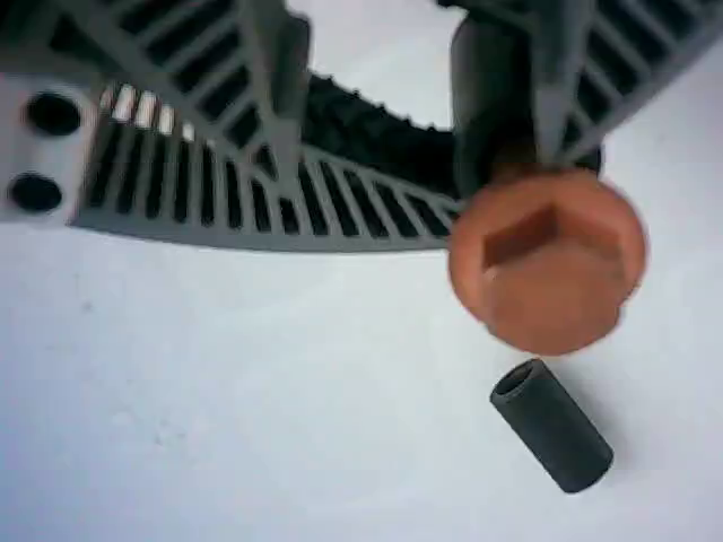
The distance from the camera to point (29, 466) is 0.218 m.
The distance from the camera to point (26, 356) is 0.235 m.
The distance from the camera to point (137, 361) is 0.244 m.
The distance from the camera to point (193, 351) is 0.252 m.
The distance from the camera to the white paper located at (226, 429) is 0.240 m.
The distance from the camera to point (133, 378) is 0.241 m.
